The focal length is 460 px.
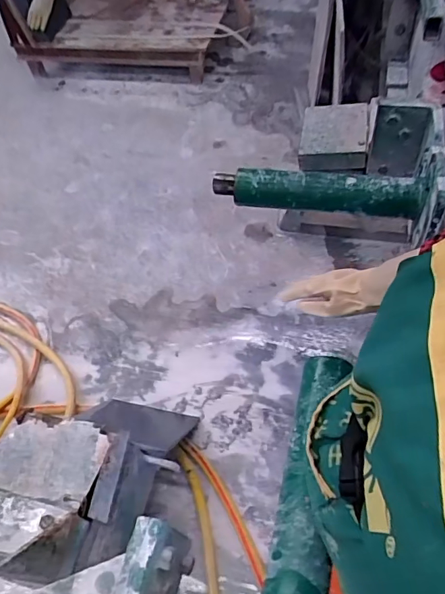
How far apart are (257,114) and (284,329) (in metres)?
1.23

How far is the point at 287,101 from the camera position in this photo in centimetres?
228.4

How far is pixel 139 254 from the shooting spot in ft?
5.89

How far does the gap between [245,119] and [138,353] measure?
4.355 feet

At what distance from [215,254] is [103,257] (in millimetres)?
441

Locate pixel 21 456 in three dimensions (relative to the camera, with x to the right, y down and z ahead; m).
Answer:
(-0.441, 0.351, 1.010)

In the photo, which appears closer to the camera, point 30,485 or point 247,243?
point 30,485

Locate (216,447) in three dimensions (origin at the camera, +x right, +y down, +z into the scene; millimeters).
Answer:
(-19, 435, 1327)

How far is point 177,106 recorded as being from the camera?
2.43m

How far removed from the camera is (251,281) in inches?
65.12

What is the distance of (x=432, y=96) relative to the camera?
1.19 metres

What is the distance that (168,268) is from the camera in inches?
68.99

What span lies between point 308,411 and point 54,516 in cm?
55.2

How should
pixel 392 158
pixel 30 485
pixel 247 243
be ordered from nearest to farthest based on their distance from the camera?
pixel 30 485
pixel 392 158
pixel 247 243

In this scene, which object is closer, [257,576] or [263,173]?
[263,173]

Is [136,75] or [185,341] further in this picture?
[136,75]

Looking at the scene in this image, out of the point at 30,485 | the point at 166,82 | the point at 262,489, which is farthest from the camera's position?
the point at 166,82

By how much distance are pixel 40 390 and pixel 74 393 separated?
0.360ft

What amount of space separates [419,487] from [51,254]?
5.937 feet

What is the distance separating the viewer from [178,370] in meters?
1.49

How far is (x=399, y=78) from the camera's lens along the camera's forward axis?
58.27 inches

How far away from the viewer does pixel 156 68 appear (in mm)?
2557

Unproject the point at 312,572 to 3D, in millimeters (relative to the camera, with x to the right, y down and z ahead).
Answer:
(115, 351, 586)
